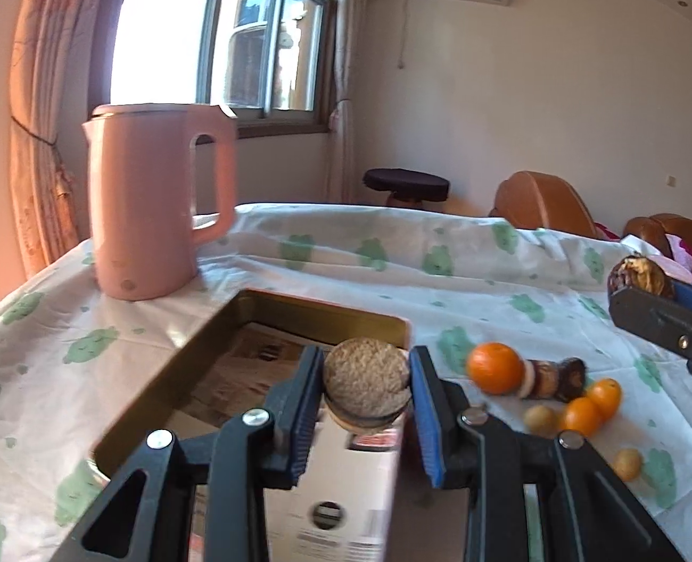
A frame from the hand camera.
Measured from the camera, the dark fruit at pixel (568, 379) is 22.1cm away.
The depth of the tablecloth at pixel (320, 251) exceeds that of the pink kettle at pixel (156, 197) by 11.1cm.
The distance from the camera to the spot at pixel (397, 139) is 238.2cm.
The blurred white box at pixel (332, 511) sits 15.0cm from the camera.
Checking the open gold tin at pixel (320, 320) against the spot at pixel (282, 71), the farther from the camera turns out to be the spot at pixel (282, 71).
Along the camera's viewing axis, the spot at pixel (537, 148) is 202.3cm out.
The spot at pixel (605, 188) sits 191.2cm from the camera.
